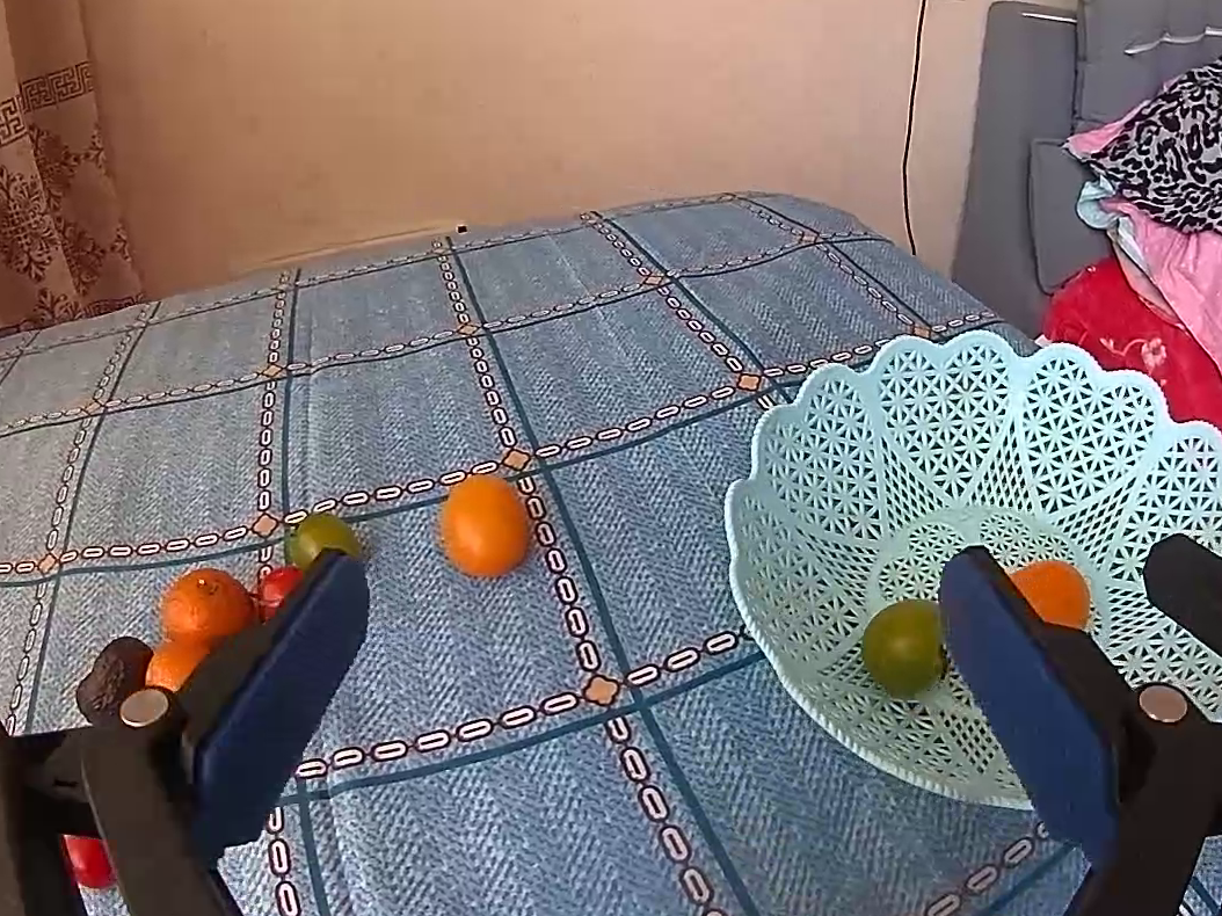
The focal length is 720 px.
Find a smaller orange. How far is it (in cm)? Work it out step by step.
Pixel: (484, 530)
Edge pixels: (485, 475), (485, 578)
Size in the image = 578 − 475 = 103 px
Actual size ≈ 4.1 cm
Distance = focal length × actual size / size in the image = 720 × 4.1 / 103 = 28.7 cm
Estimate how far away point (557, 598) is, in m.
0.27
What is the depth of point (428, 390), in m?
0.38
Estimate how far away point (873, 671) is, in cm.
21.8
